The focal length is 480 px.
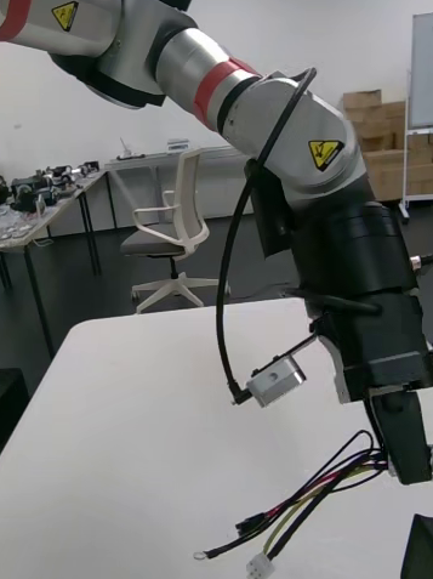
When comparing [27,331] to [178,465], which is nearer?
[178,465]

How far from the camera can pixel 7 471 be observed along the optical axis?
654mm

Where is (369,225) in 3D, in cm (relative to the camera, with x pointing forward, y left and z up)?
(36.3, -11.5, 4.8)

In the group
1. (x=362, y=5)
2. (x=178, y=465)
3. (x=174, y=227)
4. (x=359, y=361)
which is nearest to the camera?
(x=359, y=361)

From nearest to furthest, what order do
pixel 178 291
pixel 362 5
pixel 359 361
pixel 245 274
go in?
pixel 359 361, pixel 178 291, pixel 245 274, pixel 362 5

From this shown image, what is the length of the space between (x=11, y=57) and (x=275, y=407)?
466.1cm

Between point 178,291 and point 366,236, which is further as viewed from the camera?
point 178,291

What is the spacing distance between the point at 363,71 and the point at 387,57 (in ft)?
0.776

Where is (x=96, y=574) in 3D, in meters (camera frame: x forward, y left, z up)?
(0.490, 0.126, -0.301)

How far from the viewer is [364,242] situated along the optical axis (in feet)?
1.180

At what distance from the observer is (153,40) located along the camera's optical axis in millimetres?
450

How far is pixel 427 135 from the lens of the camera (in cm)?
428.3

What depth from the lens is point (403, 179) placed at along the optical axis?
441.0cm

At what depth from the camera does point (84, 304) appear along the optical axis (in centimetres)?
322.3

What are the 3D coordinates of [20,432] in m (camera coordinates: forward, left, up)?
(0.737, 0.311, -0.227)

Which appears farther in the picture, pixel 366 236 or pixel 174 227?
pixel 174 227

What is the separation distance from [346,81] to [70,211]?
9.450 ft

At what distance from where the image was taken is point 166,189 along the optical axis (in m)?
4.630

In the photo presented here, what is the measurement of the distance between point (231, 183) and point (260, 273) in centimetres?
164.1

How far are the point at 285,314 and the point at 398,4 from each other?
14.305 feet

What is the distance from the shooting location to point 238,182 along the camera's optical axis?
4.783m

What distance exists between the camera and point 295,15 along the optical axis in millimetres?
4270

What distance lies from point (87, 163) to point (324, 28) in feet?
8.086
